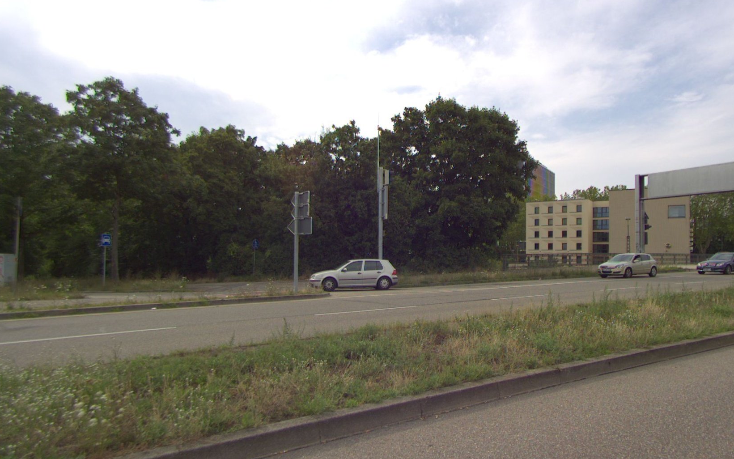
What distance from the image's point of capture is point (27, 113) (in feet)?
98.3

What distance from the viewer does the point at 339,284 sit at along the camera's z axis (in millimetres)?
19712

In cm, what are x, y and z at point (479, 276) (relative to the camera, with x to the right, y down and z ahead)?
(642, 256, 2476)

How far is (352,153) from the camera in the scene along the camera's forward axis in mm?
28158

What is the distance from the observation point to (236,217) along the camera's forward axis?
33.4 m

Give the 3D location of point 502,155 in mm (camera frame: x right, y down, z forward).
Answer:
(9662, -5081, 31283)

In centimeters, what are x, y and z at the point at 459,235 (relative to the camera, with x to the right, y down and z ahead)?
(655, 45, 3105)

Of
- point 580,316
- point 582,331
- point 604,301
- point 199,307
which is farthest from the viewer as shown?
point 199,307

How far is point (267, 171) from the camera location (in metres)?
30.2

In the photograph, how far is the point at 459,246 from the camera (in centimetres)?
3445

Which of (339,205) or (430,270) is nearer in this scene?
(430,270)

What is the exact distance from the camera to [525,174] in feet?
108

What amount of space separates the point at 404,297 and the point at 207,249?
24819mm

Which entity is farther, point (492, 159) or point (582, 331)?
point (492, 159)

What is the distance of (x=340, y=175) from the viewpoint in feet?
94.1

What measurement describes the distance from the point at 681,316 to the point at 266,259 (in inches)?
980

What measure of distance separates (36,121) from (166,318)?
28768 mm

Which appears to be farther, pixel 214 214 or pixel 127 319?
pixel 214 214

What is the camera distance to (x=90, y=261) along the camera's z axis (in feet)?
140

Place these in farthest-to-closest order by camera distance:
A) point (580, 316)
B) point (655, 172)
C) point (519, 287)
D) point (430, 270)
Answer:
point (655, 172)
point (430, 270)
point (519, 287)
point (580, 316)

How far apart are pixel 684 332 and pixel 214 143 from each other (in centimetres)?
3327

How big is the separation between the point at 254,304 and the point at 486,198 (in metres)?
28.3

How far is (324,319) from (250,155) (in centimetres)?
3117
